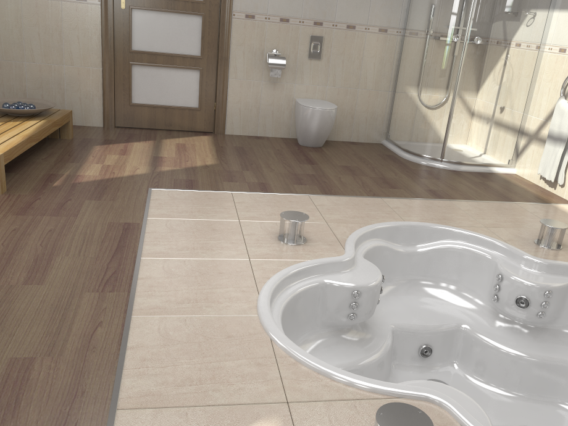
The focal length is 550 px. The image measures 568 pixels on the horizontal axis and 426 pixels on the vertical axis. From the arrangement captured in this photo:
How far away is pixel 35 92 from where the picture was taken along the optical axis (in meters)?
4.65

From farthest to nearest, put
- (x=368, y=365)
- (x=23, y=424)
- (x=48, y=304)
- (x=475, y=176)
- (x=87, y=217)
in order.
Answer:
(x=475, y=176)
(x=87, y=217)
(x=368, y=365)
(x=48, y=304)
(x=23, y=424)

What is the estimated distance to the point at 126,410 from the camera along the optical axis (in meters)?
1.54

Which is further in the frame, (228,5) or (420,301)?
(228,5)

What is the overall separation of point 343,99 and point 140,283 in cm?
339

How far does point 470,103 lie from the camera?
4.45 metres

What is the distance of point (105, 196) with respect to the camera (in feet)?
10.4

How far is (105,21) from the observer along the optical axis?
4537mm

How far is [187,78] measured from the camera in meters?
4.86

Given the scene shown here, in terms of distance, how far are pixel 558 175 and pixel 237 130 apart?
2.72 m

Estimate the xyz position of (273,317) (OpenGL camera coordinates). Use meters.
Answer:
(-0.04, -0.41, -2.18)

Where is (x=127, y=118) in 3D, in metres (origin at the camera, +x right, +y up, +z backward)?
(-1.39, 0.83, -4.87)

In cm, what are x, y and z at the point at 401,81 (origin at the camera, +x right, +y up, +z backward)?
(107, 120, -500)

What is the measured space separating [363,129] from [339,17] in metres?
1.05

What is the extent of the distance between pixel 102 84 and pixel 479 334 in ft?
11.8

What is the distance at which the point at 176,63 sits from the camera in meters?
4.78

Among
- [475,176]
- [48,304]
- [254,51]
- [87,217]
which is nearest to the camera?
[48,304]

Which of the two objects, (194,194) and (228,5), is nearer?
(194,194)

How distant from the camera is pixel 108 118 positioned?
482 cm

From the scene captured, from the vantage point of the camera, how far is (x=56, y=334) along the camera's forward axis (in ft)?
6.05

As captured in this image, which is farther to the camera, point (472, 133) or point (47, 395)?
point (472, 133)

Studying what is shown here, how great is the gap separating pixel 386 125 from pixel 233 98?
58.9 inches

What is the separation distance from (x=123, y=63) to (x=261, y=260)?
9.57ft
